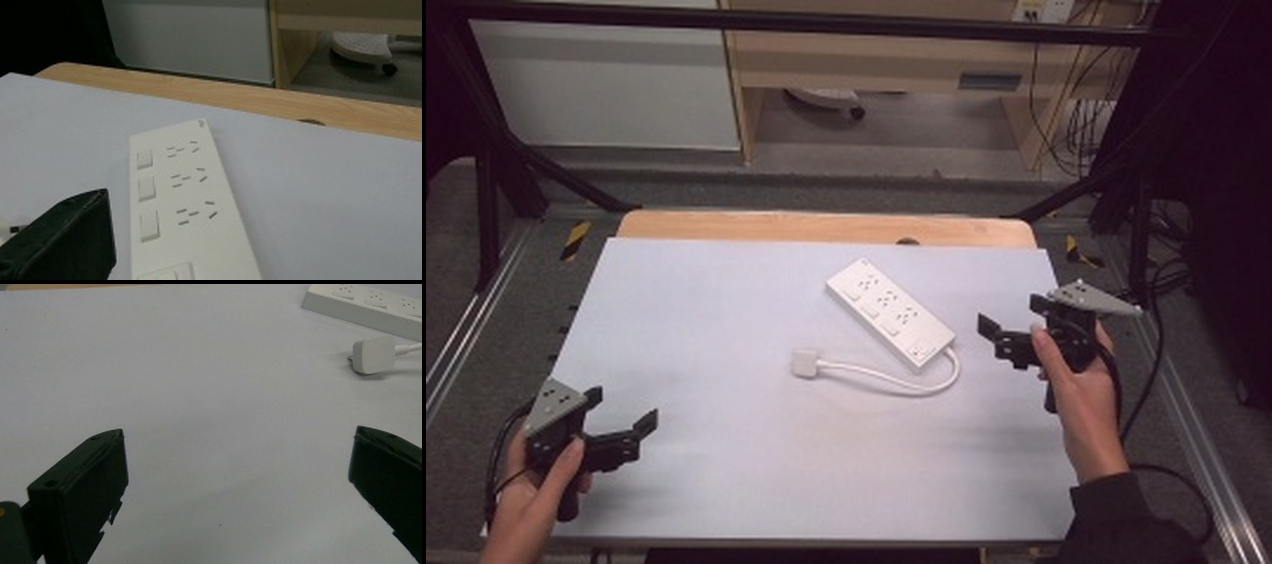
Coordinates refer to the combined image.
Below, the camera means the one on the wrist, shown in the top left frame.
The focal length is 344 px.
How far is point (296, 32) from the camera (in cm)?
160.7
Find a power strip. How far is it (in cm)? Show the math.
Location: (183, 225)
Endpoints: (131, 240), (236, 209)
Span in the image = sqrt((236 - 131)**2 + (240 - 209)**2) = 109 px
Physical span ~ 8.3 cm
Distance from the camera = focal length * physical span / span in the image = 344 * 8.3 / 109 = 26.2 cm
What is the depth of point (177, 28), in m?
1.591
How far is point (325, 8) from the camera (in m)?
1.303
